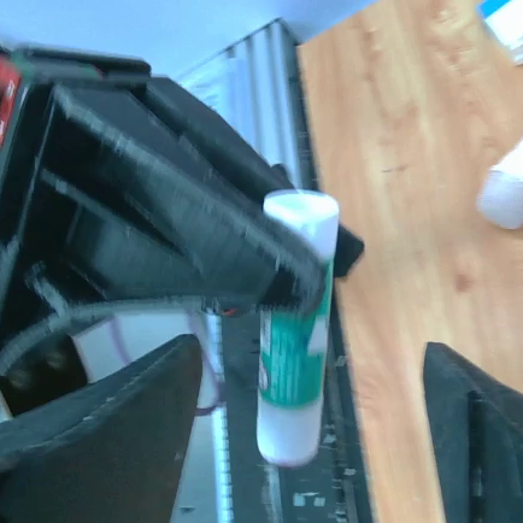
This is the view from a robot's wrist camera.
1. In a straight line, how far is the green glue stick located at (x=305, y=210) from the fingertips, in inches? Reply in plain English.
Distance from the fingertips to the green glue stick: 1.7 in.
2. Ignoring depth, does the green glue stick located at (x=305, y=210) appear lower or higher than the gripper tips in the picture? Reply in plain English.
In the picture, the green glue stick located at (x=305, y=210) appears higher than the gripper tips.
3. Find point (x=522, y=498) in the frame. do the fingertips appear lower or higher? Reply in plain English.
The fingertips are higher in the frame.
